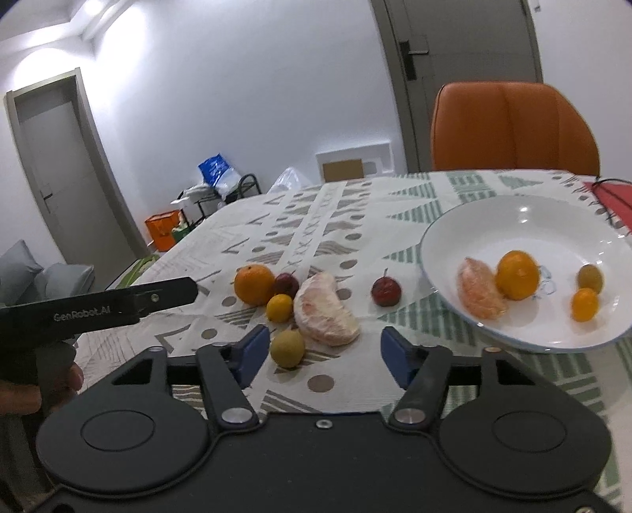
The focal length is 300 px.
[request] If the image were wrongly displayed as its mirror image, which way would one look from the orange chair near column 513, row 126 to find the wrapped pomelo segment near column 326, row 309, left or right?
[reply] right
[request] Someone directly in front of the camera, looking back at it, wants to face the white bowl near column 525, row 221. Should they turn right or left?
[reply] left
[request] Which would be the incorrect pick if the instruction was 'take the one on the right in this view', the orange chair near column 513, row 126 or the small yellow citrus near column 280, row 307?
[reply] the small yellow citrus
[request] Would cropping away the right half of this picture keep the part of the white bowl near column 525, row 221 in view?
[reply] no
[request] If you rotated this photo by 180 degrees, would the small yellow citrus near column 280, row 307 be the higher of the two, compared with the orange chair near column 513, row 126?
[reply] yes
